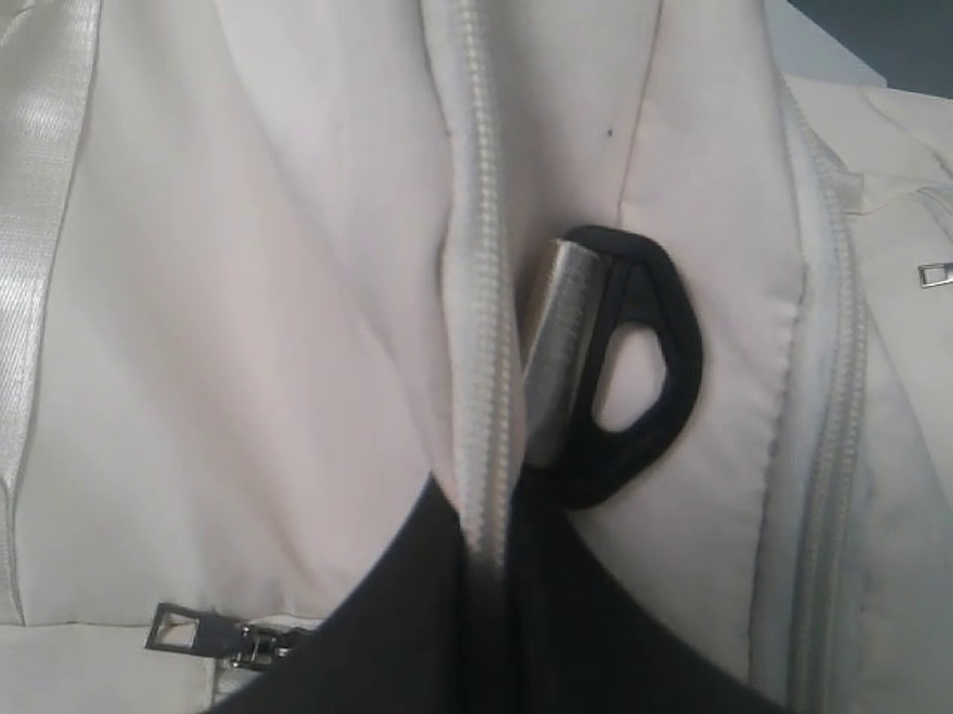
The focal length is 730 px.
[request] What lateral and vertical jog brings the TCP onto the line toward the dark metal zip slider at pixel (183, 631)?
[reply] Left by 6.6 centimetres and down by 5.0 centimetres
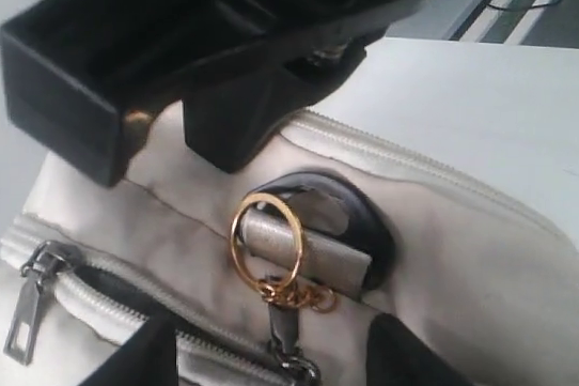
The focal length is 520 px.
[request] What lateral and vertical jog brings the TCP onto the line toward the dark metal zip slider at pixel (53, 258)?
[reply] Left by 5.9 centimetres and up by 0.9 centimetres
